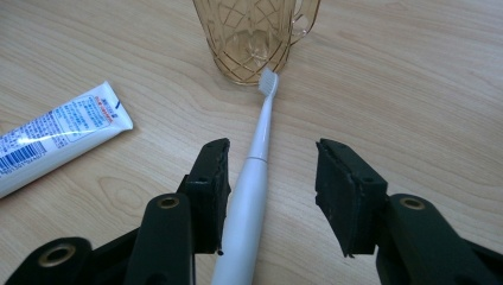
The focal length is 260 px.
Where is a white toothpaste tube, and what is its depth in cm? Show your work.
Pixel: (56, 139)
Endpoints: (43, 115), (67, 160)
Size in pixels = √((67 - 43)² + (160 - 115)²) = 51 px
Physical size ≈ 4.2 cm
Depth = focal length × physical size / size in pixels = 260 × 4.2 / 51 = 21.4 cm
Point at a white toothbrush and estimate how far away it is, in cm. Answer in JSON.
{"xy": [255, 172], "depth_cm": 18.1}
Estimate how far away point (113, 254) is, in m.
0.062
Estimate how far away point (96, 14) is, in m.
0.292
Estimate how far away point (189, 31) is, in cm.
26.8
